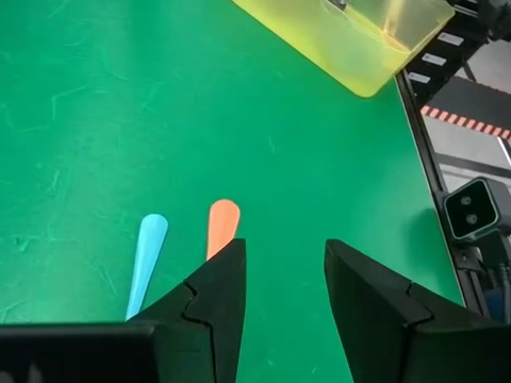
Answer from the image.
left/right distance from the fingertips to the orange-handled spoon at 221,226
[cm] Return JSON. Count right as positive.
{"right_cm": -3.4}

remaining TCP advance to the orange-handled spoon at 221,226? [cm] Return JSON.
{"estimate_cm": 12.7}

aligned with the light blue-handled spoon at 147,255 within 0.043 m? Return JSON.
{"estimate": false}

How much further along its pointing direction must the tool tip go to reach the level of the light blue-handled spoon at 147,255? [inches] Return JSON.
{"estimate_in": 3.8}

